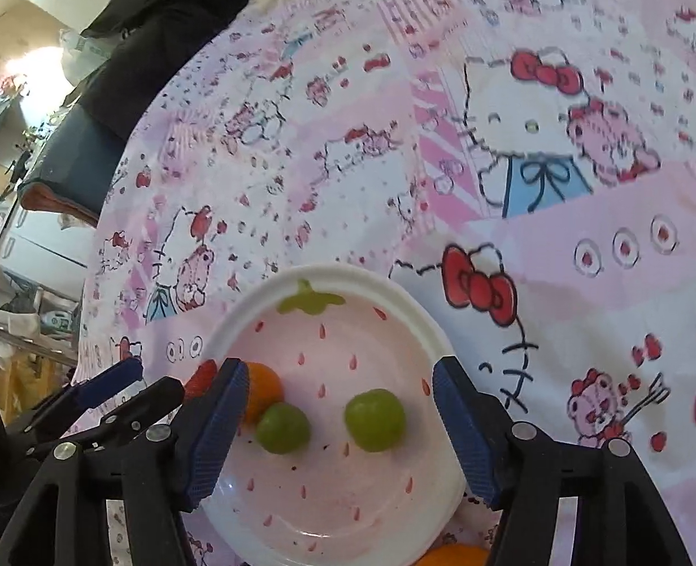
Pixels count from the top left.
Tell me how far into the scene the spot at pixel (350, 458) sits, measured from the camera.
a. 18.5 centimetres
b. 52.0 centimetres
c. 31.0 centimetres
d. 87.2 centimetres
a
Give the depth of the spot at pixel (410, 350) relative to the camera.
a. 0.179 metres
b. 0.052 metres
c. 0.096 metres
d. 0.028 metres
a
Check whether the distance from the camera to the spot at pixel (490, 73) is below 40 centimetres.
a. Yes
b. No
a
